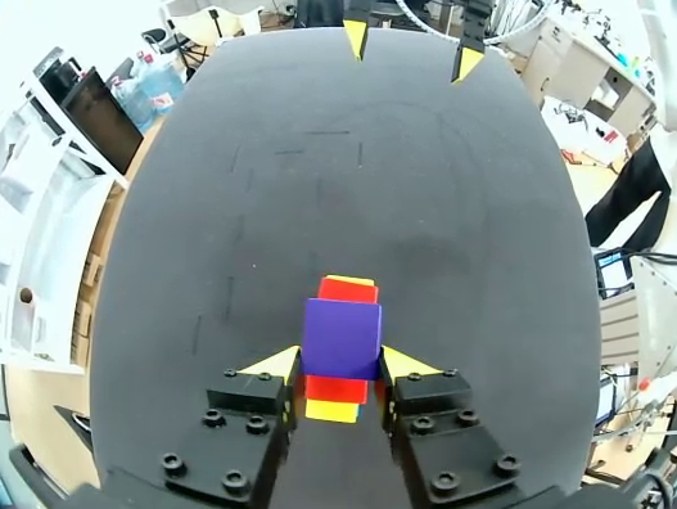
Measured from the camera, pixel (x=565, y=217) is 278 mm away.
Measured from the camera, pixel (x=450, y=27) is 1484 mm away.
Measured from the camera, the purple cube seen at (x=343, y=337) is 98 mm away.
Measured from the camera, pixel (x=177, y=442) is 203 mm away.
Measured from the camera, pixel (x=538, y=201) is 287 mm away.
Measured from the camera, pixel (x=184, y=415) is 216 mm away.
